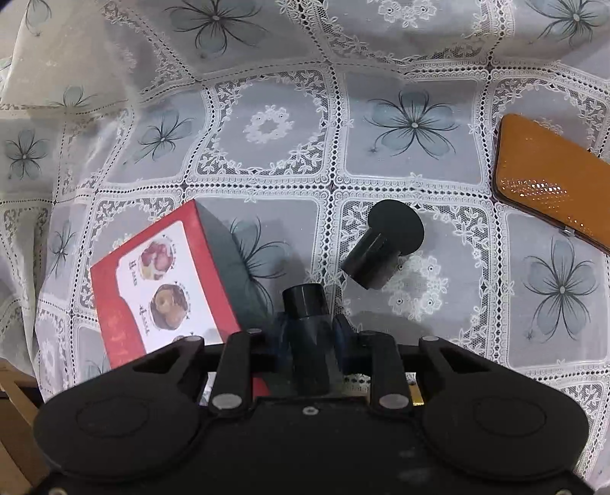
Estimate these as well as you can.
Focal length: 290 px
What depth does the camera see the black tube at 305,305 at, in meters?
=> about 0.152 meters
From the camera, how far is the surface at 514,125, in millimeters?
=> about 166 millimeters
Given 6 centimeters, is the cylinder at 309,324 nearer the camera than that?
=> no
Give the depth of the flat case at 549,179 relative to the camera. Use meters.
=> about 0.154 meters
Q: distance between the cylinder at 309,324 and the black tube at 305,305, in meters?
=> about 0.011 meters
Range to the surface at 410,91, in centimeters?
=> about 18.9 centimeters
